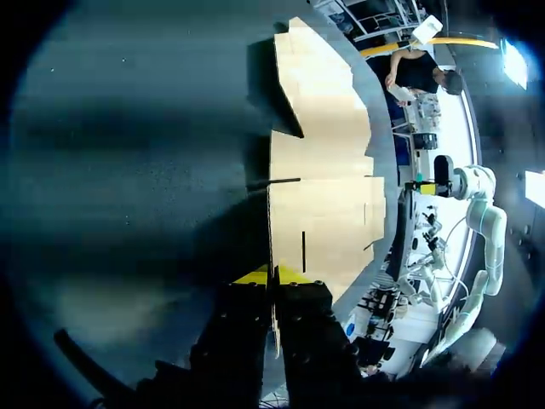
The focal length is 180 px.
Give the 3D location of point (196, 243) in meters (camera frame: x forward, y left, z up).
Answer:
(0.102, 0.048, -0.027)

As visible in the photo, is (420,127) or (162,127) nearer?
(162,127)

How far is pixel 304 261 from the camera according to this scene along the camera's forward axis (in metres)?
0.157

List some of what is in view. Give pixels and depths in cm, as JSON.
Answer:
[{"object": "box", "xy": [328, 195], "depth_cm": 18.0}]

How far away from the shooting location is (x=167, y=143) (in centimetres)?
8.7

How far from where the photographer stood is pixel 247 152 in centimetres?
12.6

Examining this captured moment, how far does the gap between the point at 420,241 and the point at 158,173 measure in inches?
187.82

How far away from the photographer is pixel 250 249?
0.130 meters

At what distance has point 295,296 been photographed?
0.074m

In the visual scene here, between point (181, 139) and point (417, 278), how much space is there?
239.4 centimetres

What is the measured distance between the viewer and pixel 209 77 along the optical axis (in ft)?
0.326

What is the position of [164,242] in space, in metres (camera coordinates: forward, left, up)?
(0.088, 0.063, -0.024)

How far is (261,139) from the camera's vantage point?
13.4 cm

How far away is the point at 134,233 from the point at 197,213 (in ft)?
0.133

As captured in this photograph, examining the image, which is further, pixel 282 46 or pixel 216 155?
pixel 282 46

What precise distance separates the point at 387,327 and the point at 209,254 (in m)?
6.660

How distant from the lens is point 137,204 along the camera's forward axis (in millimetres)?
77

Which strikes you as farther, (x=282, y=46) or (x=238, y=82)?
(x=282, y=46)
